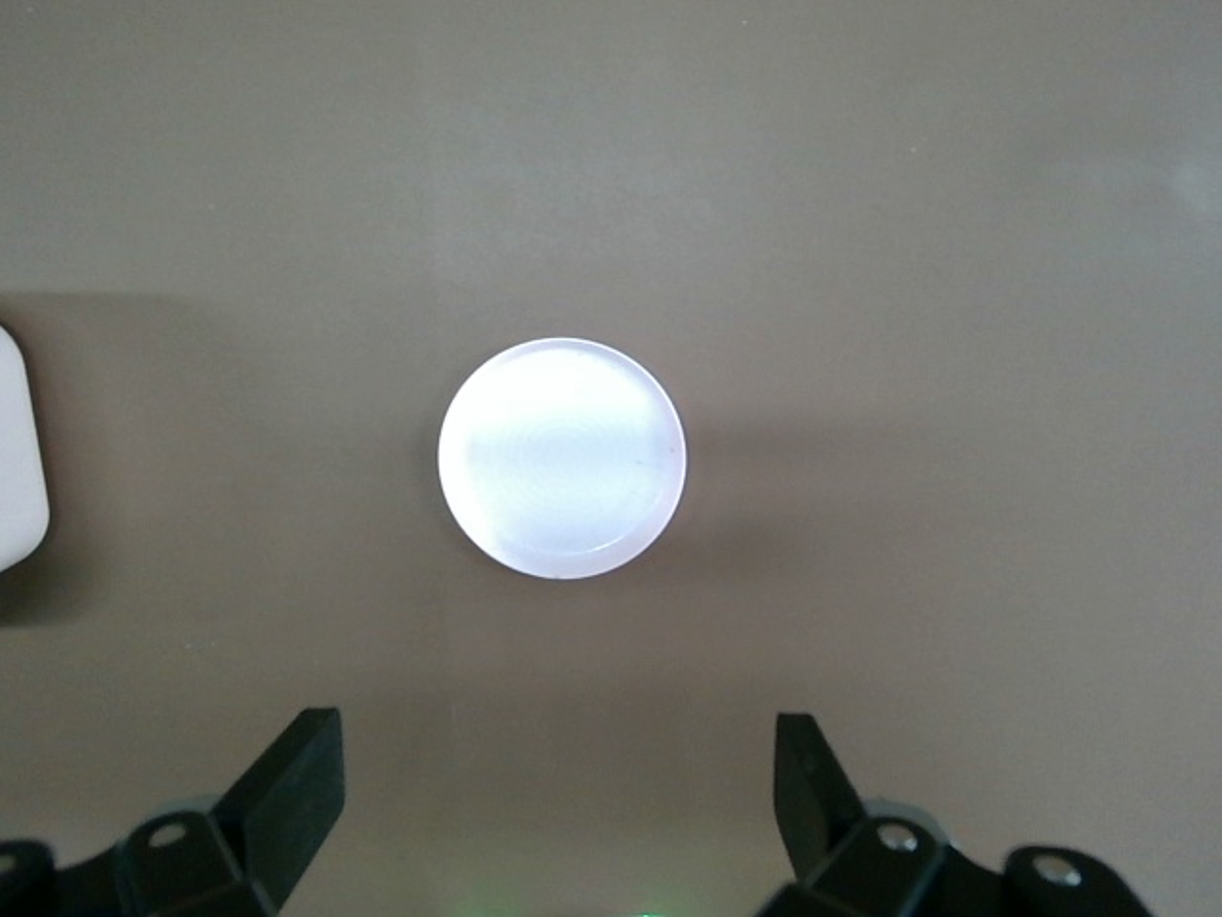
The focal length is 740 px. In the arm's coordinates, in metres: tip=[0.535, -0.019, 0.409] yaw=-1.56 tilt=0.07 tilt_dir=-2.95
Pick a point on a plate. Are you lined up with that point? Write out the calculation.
Plate: pixel (562, 453)
Going straight down, the gripper lands at: (589, 441)
Gap right in the picture: about -0.021 m
Gap up in the picture: about -0.010 m
Picture right, in the arm's axes = (cos(yaw), sin(yaw)) = (cos(-1.56), sin(-1.56)) = (0.011, -1.000)
Picture up, in the arm's axes = (-sin(yaw), cos(yaw)) = (1.000, 0.011)
Move = gap right * picture right + gap up * picture up = -0.021 * (0.011, -1.000) + (-0.010) * (1.000, 0.011) = (-0.010, 0.021) m
Target = tip + move = (0.535, -0.019) + (-0.010, 0.021) = (0.525, 0.002) m
Length of the move = sqrt((-0.010)^2 + 0.021^2) = 0.023 m
Lined up (within 0.02 m)? 0.023 >= 0.02, so no
